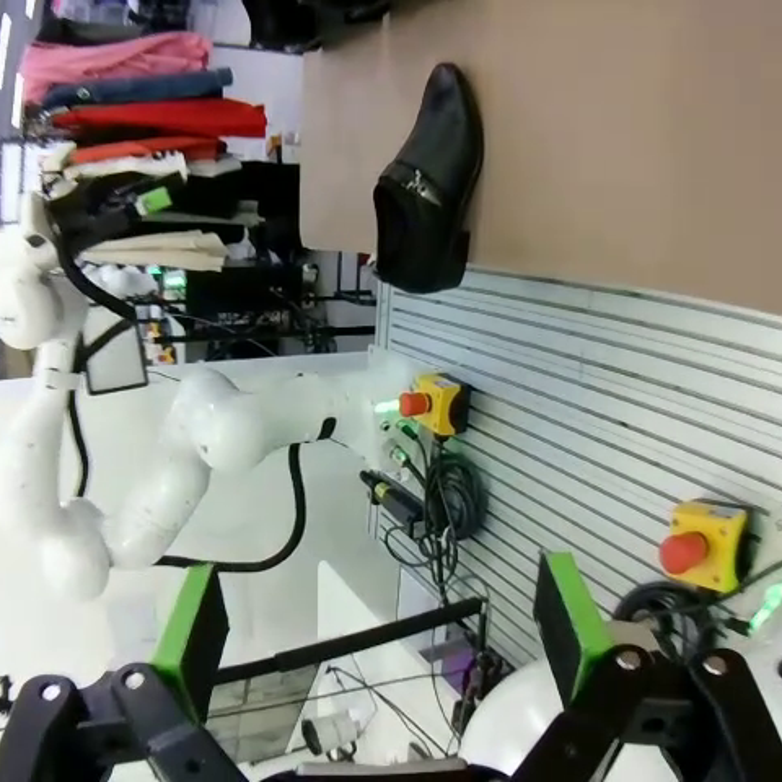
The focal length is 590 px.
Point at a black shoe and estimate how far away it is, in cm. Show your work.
Pixel: (422, 194)
Opposite edges: (385, 171), (474, 185)
Apparent size = √((474 − 385)² + (185 − 171)²) = 90 px
Actual size ≈ 9.9 cm
Distance = focal length × actual size / apparent size = 590 × 9.9 / 90 = 64.9 cm
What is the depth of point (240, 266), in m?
3.191
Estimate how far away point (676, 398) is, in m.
0.584
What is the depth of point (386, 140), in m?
0.787
